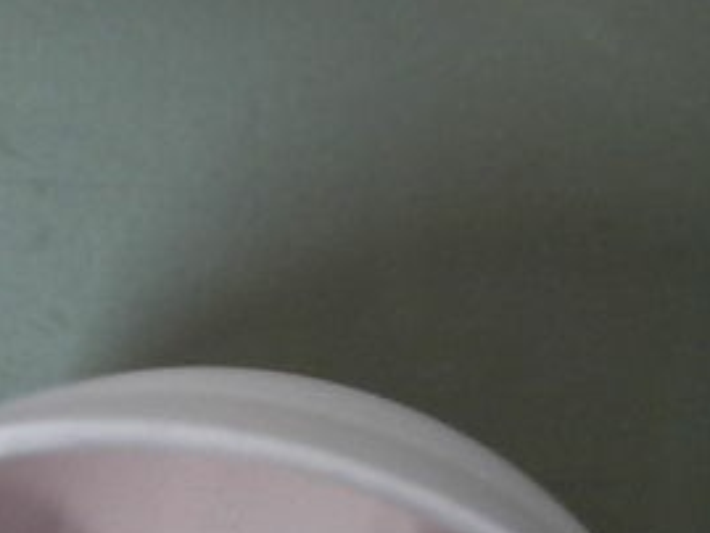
1. i need the depth for point [394, 127]
Round it.
6 in
2. Looking at this photo, what's the depth of point [603, 162]? Round it.
6 in
3. Compute the depth of point [299, 478] in camera coordinates. Round it.
7 in
4. Distance of point [196, 98] from the lens? Round it.
6 in
5. Is point [426, 275] more than 14 in from where the picture was taken?
nope
6. How far does the camera sit from point [542, 333]? Round it.
6 in
